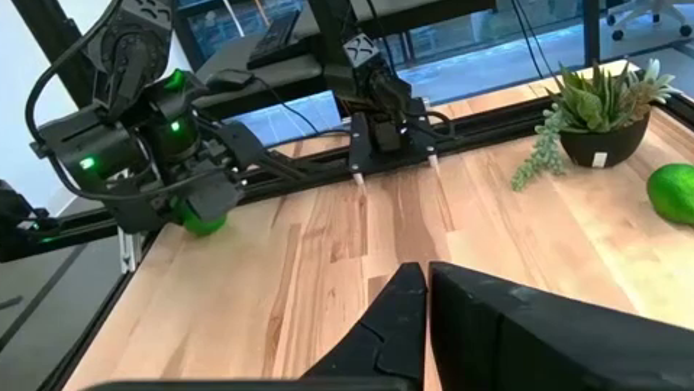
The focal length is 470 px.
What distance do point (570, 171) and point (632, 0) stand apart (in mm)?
3254

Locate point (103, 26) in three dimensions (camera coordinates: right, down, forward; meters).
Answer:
(-0.213, -0.148, 0.427)

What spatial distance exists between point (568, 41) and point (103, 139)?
3.340 metres

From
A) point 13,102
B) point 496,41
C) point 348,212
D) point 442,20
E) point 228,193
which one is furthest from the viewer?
point 496,41

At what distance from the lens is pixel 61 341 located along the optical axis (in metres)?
2.000

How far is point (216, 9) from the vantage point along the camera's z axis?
348.1cm

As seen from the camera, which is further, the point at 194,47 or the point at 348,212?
the point at 194,47

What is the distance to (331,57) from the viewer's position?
1.976 ft

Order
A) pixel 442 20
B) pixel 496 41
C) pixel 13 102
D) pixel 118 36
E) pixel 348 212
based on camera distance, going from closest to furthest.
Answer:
1. pixel 118 36
2. pixel 348 212
3. pixel 442 20
4. pixel 13 102
5. pixel 496 41

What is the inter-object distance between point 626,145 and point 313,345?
1.287 feet

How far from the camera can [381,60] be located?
60.3 centimetres

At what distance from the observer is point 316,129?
0.873m

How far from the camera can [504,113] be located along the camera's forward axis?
26.53 inches

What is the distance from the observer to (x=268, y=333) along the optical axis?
0.457 metres

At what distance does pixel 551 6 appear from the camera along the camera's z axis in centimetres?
321.7

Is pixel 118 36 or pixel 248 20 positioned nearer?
pixel 118 36

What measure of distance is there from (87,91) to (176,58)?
126.92 inches

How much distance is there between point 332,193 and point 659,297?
16.04 inches

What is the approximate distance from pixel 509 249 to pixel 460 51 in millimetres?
3283

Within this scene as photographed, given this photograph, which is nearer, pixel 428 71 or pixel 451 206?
pixel 451 206

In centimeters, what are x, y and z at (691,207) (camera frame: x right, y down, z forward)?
(30.5, 1.1, 39.0)

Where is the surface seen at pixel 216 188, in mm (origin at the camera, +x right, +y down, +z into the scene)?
(-138, -7, 512)

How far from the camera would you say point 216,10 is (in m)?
3.487
